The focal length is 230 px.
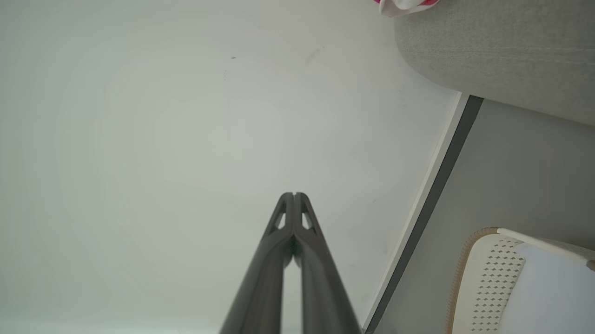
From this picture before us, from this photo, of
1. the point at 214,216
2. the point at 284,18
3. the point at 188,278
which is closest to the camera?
the point at 284,18

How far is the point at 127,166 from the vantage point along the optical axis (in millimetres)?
564

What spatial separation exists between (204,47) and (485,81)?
1.592 ft

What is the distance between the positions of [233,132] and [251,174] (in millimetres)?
116

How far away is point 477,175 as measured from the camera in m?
0.546

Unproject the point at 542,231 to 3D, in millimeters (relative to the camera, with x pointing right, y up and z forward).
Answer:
(467, -88, 392)

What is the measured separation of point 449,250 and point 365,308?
45.6 cm

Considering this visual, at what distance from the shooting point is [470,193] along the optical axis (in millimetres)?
563

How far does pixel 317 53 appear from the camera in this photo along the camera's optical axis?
0.474 metres

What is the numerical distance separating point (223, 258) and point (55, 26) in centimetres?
69.0

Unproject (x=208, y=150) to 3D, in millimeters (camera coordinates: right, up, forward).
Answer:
(-215, 87, 562)

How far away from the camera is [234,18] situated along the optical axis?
1.433 ft

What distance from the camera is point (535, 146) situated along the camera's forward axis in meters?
0.416

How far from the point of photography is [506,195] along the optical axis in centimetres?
46.9

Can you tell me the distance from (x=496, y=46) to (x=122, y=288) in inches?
42.68

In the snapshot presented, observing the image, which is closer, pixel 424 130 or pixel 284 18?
pixel 284 18

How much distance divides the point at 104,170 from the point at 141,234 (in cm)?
21.4

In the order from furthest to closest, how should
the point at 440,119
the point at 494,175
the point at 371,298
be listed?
1. the point at 371,298
2. the point at 440,119
3. the point at 494,175

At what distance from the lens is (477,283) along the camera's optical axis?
40.7cm

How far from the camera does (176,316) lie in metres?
0.860

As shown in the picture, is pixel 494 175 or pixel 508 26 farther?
pixel 494 175

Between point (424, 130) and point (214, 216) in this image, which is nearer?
point (424, 130)

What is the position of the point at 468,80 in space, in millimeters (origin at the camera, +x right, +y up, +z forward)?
(201, 121, 250)
